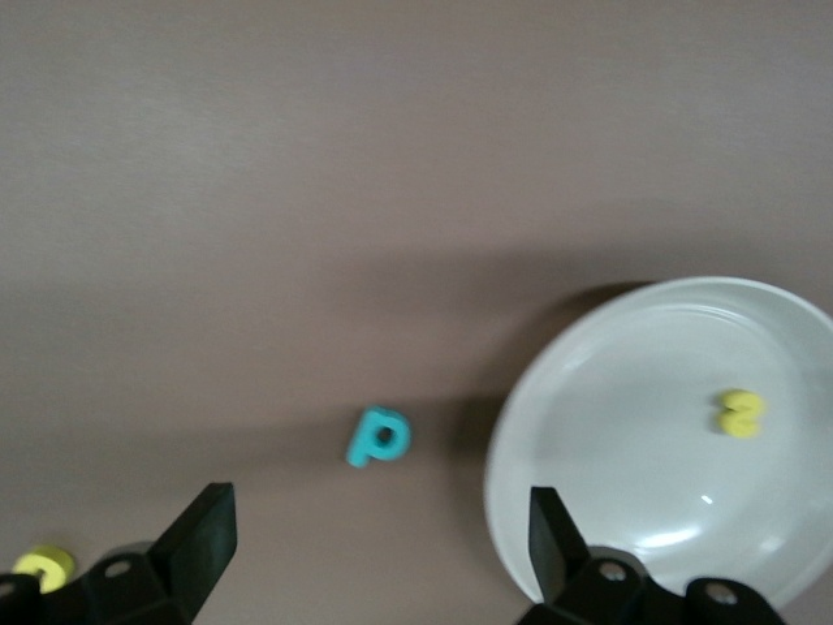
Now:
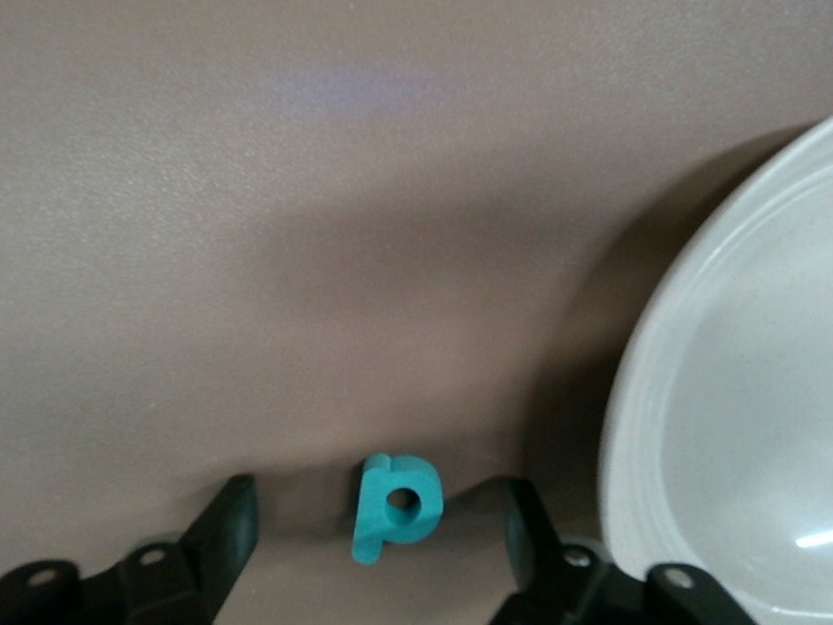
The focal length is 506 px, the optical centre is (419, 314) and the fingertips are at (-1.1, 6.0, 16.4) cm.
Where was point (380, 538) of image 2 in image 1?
[368, 454]
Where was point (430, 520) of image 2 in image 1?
[401, 449]
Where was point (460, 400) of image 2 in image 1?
[430, 384]
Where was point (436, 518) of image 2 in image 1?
[405, 449]
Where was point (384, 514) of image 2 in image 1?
[371, 440]
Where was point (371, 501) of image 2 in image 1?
[365, 431]
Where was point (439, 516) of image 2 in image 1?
[407, 448]
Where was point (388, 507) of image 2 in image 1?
[374, 435]
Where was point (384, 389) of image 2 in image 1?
[388, 368]
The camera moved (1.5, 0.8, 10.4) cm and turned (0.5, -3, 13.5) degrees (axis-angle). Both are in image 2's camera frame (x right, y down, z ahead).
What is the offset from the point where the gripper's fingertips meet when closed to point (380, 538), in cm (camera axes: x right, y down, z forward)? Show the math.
Same point in image 1: (368, 454)
Lens distortion: small
Without the rotation = (368, 454) rotated by (-0.5, 3, -13.5) degrees = (429, 463)
Shift in y = 463 − 538 = -75 px
Pixels from centre = 463 − 314 = 149 px
Depth = (focal length × move down − pixels from centre × move ahead) / shift = (506 × 0.8 − 149 × 10.4) / (-75) = (404.8 − 1549.6) / (-75) = -1144.8 / (-75) = 15.3 cm
Right of the camera = (x − centre x) × depth / focal length = (380 − 419) × 15.3 / 506 = -1.2 cm
Down from the camera = (y − centre y) × depth / focal length = (538 − 314) × 15.3 / 506 = 6.8 cm
Offset = (right, down, depth) − fingertips = (-1.2, 6.8, 15.3) − (-1.1, 6.0, 16.4) = (-0.1, 0.8, -1.1) cm
Between the fingers? yes
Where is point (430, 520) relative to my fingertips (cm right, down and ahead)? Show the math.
Same point in image 1: (401, 449)
Lens distortion: small
Without the rotation = (401, 449) rotated by (-0.5, 3, -13.5) degrees = (460, 451)
Shift in y = 451 − 520 = -69 px
Pixels from centre = 451 − 314 = 137 px
Depth = (focal length × move down − pixels from centre × move ahead) / shift = (506 × 0.8 − 137 × 10.4) / (-69) = (404.8 − 1424.8) / (-69) = -1020 / (-69) = 14.8 cm
Right of the camera = (x − centre x) × depth / focal length = (430 − 419) × 14.8 / 506 = 0.3 cm
Down from the camera = (y − centre y) × depth / focal length = (520 − 314) × 14.8 / 506 = 6.0 cm
Offset = (right, down, depth) − fingertips = (0.3, 6.0, 14.8) − (-1.1, 6.0, 16.4) = (1.4, 0.0, -1.6) cm
Between the fingers? yes
